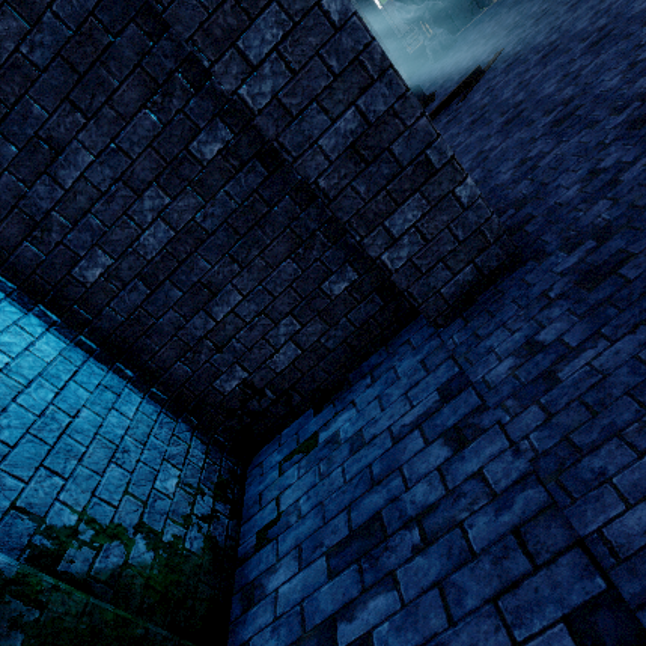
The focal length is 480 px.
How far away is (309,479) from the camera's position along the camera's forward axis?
4.13 m

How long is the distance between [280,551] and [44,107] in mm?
3802

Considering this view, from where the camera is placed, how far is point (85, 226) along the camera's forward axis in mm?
4359

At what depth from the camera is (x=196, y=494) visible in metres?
4.26

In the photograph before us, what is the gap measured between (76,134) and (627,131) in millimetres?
4717

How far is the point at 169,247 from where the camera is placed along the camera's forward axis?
445 centimetres

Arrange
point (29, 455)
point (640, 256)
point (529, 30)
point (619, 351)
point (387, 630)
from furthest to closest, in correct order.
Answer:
1. point (529, 30)
2. point (29, 455)
3. point (640, 256)
4. point (619, 351)
5. point (387, 630)

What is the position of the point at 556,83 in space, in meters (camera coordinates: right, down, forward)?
(3.30, -3.32, 6.85)

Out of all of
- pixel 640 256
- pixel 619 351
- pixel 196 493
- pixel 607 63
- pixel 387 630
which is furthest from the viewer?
pixel 607 63

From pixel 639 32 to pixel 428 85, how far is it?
33.9ft

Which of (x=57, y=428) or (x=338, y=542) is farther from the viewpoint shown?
(x=57, y=428)

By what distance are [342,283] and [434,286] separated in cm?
91

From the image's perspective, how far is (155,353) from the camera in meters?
4.79

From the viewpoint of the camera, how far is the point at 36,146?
4135mm

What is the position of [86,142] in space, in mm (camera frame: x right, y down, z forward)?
(-1798, -1363, 4137)

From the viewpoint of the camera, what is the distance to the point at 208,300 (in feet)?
15.2

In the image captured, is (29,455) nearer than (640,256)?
No

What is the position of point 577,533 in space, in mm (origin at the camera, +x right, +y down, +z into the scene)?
(1196, 990, 2055)

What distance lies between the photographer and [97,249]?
4.43m

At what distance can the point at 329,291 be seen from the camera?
15.3ft

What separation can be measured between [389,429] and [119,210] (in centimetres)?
288

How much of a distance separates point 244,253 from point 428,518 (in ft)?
9.20

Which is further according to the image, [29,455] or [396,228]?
[396,228]
